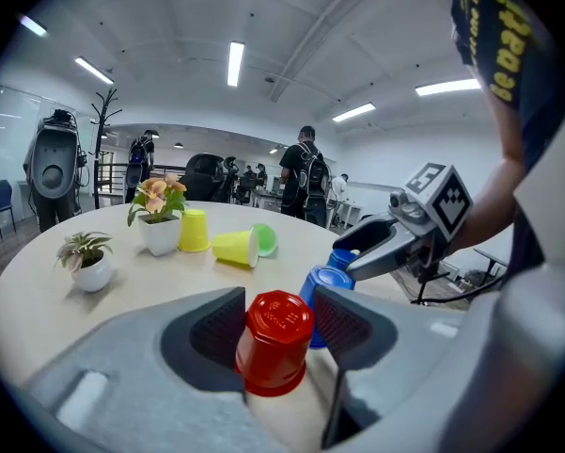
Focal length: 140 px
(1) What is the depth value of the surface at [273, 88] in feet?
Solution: 8.8 feet
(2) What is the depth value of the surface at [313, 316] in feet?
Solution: 0.3 feet
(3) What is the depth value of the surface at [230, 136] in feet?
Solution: 11.9 feet
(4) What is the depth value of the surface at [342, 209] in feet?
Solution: 14.2 feet
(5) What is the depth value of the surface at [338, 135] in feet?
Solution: 14.1 feet
